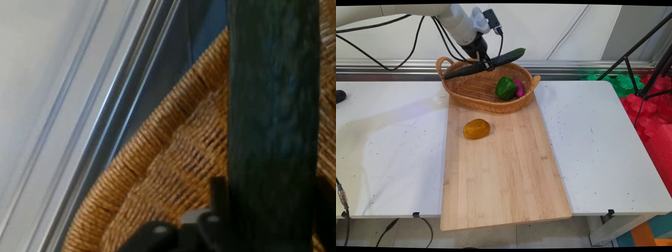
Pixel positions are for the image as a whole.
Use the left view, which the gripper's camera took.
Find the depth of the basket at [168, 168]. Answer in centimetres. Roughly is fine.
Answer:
29 centimetres
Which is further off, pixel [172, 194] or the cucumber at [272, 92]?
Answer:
Pixel [172, 194]
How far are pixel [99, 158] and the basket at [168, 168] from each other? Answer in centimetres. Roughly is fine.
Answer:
15 centimetres
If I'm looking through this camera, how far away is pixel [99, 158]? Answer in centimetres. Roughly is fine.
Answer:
43 centimetres
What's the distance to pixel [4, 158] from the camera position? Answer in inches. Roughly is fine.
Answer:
17 inches
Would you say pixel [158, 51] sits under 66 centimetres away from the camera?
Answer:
Yes
